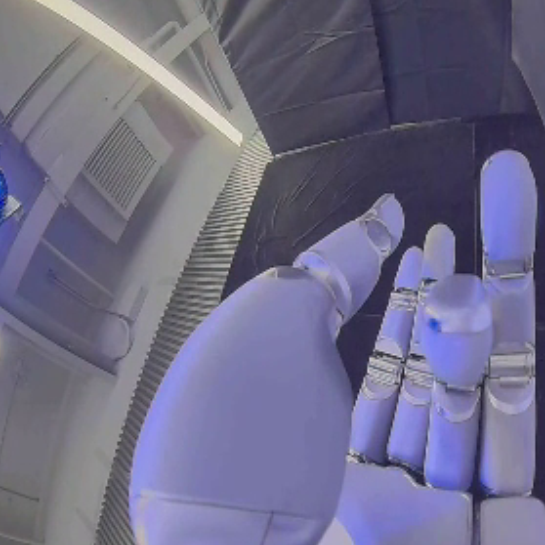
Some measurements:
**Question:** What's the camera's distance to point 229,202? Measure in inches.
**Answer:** 66.8 inches.

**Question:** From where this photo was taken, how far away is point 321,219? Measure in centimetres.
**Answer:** Point 321,219 sits about 112.1 centimetres away.

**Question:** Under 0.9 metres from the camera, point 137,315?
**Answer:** no

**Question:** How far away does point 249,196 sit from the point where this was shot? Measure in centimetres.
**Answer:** Roughly 158.2 centimetres.

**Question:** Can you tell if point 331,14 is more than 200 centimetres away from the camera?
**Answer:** no

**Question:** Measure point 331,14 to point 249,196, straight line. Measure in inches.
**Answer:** I get 35.4 inches.

